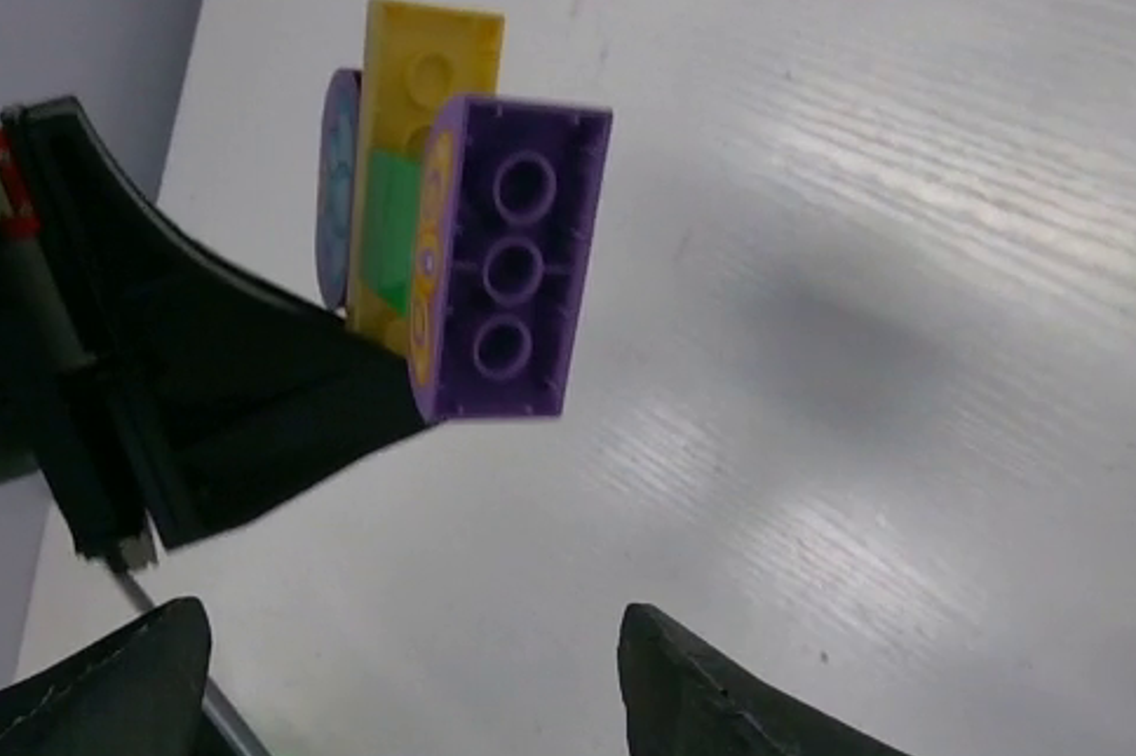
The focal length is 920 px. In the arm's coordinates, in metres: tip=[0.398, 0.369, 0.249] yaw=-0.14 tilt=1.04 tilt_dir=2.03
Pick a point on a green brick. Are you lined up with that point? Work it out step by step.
Green brick: pixel (390, 210)
Where the gripper would land if lowered vertically: (885, 522)
Gap right in the image ~ -0.057 m
Gap up in the image ~ 0.083 m
Image right, in the arm's axes = (cos(yaw), sin(yaw)) = (cos(-0.14), sin(-0.14)) = (0.990, -0.140)
Image up, in the arm's axes = (-sin(yaw), cos(yaw)) = (0.140, 0.990)
Move = gap right * image right + gap up * image up = -0.057 * (0.990, -0.140) + 0.083 * (0.140, 0.990) = (-0.045, 0.090) m
Goal = tip + move = (0.398, 0.369) + (-0.045, 0.090) = (0.353, 0.459) m
Length of the move = sqrt((-0.045)**2 + 0.090**2) = 0.101 m
Lined up (within 0.02 m)? 0.101 >= 0.02, so no
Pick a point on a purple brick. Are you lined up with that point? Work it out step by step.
Purple brick: pixel (515, 167)
Where the gripper would land if lowered vertically: (885, 522)
Gap right in the image ~ -0.007 m
Gap up in the image ~ 0.080 m
Image right, in the arm's axes = (cos(yaw), sin(yaw)) = (cos(-0.14), sin(-0.14)) = (0.990, -0.140)
Image up, in the arm's axes = (-sin(yaw), cos(yaw)) = (0.140, 0.990)
Move = gap right * image right + gap up * image up = -0.007 * (0.990, -0.140) + 0.080 * (0.140, 0.990) = (0.004, 0.080) m
Goal = tip + move = (0.398, 0.369) + (0.004, 0.080) = (0.402, 0.449) m
Length of the move = sqrt(0.004**2 + 0.080**2) = 0.080 m
Lined up (within 0.02 m)? 0.080 >= 0.02, so no
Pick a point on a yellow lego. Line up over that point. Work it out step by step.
Yellow lego: pixel (428, 52)
Where the gripper would land if lowered vertically: (885, 522)
Gap right in the image ~ -0.047 m
Gap up in the image ~ 0.116 m
Image right, in the arm's axes = (cos(yaw), sin(yaw)) = (cos(-0.14), sin(-0.14)) = (0.990, -0.140)
Image up, in the arm's axes = (-sin(yaw), cos(yaw)) = (0.140, 0.990)
Move = gap right * image right + gap up * image up = -0.047 * (0.990, -0.140) + 0.116 * (0.140, 0.990) = (-0.030, 0.121) m
Goal = tip + move = (0.398, 0.369) + (-0.030, 0.121) = (0.368, 0.490) m
Length of the move = sqrt((-0.030)**2 + 0.121**2) = 0.125 m
Lined up to begin with (within 0.02 m)? 0.125 >= 0.02, so no
